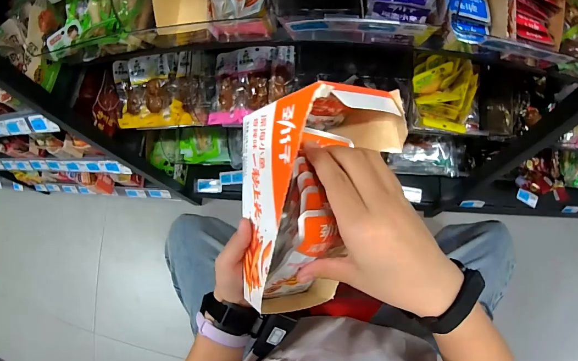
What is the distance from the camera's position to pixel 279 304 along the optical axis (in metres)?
0.313

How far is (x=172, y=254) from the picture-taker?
600 millimetres

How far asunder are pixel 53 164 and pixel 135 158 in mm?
291

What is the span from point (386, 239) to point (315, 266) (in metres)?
0.072

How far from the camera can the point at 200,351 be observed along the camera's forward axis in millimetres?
328

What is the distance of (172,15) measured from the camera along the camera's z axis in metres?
0.434

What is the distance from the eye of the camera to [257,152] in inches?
11.41

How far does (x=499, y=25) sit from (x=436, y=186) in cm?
66.3

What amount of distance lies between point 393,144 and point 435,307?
13.3 centimetres

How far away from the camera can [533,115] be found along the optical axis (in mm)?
565

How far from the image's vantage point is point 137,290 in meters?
1.319

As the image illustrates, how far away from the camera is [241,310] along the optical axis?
0.338 metres

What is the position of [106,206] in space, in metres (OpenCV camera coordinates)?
(-0.681, 0.091, 1.124)

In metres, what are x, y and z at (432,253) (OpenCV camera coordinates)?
(0.105, 0.053, 0.227)

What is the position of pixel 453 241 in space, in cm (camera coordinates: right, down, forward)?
(33.6, 12.3, 62.3)

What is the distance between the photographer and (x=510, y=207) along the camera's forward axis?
92.8 centimetres
